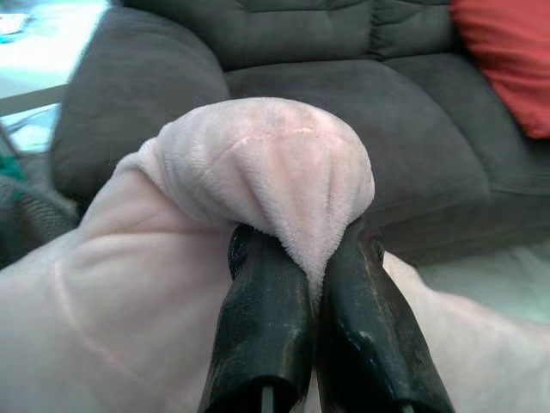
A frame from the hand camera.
For the spot at pixel (436, 262) and the pillow located at (284, 181), which is farther from the camera?
[a] the spot at pixel (436, 262) [b] the pillow located at (284, 181)
-> [a] the spot at pixel (436, 262)
For the spot at pixel (51, 219) and the spot at pixel (322, 50), which is farther from the camera?
[a] the spot at pixel (322, 50) [b] the spot at pixel (51, 219)
-> [a] the spot at pixel (322, 50)
For the spot at pixel (167, 95) and the spot at pixel (297, 271), which is farther from the camera?
[a] the spot at pixel (297, 271) [b] the spot at pixel (167, 95)
-> [b] the spot at pixel (167, 95)
For the spot at pixel (191, 45) and the spot at pixel (290, 52), which is farther from the camera?
[a] the spot at pixel (290, 52) [b] the spot at pixel (191, 45)
-> [a] the spot at pixel (290, 52)
How much distance lies between the spot at pixel (167, 95) and the spot at pixel (51, 219), point to point?
[a] 241 millimeters [b] 548 millimeters [c] 364 millimeters [d] 827 millimeters
-> [a] 241 millimeters
